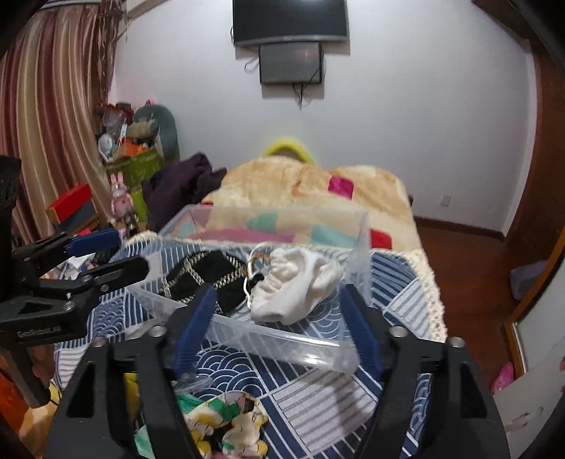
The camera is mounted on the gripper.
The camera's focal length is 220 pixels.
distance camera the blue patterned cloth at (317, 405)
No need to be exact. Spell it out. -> Fifteen centimetres.
